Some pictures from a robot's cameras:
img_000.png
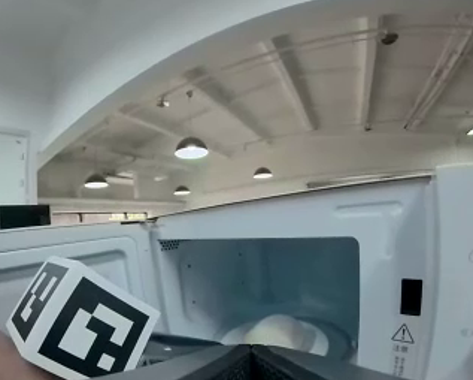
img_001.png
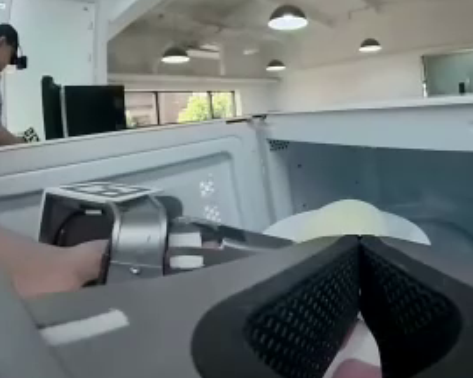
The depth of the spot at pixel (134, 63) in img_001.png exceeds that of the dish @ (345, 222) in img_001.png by 4988 mm.
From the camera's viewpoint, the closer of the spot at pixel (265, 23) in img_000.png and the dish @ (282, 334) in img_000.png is the dish @ (282, 334) in img_000.png.
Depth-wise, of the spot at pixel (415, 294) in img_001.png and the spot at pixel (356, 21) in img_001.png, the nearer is the spot at pixel (415, 294) in img_001.png.
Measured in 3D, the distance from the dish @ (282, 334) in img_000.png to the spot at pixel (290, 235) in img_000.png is 179 mm.
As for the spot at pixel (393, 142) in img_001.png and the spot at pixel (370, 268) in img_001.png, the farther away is the spot at pixel (393, 142) in img_001.png.
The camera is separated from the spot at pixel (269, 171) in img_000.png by 5576 mm.
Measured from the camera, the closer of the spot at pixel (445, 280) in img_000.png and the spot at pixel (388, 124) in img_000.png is the spot at pixel (445, 280) in img_000.png.
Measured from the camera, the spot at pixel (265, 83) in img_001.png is 5370 mm away.
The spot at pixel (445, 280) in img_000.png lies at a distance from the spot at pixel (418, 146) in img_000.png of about 6064 mm.
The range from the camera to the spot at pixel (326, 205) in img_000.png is 144 mm.
